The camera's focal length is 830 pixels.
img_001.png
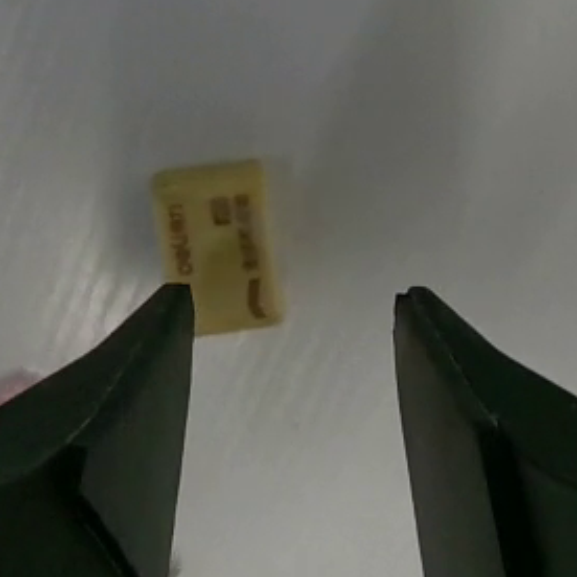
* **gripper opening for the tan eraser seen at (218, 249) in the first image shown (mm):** 22
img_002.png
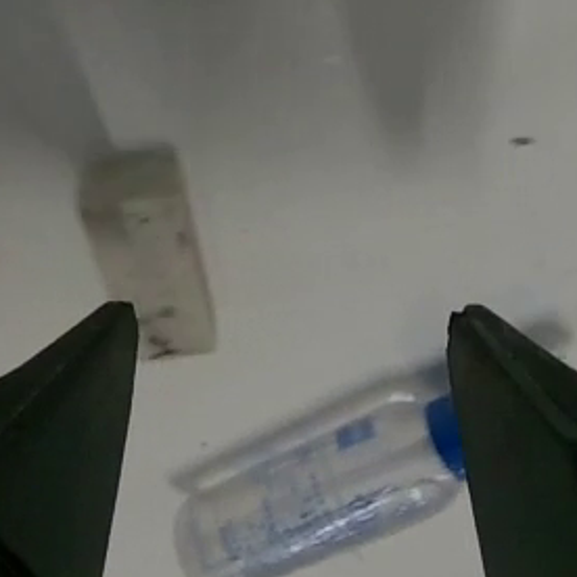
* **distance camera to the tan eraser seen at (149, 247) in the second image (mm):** 167
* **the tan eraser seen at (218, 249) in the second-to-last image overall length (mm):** 34
